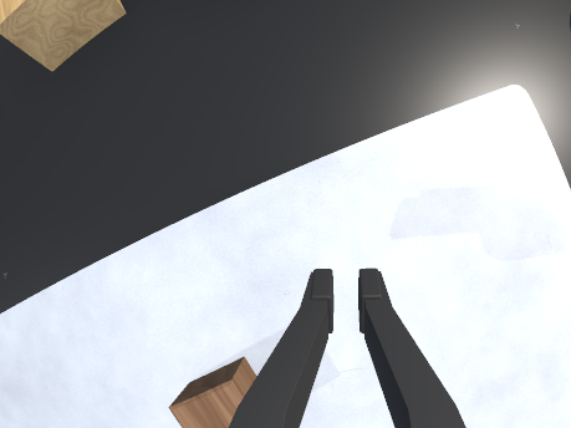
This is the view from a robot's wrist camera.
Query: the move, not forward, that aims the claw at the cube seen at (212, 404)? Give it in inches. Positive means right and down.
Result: -2.1, 1.9
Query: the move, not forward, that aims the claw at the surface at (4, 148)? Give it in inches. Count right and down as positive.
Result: -8.7, -1.9
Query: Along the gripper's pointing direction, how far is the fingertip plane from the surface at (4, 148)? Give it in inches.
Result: 2.2
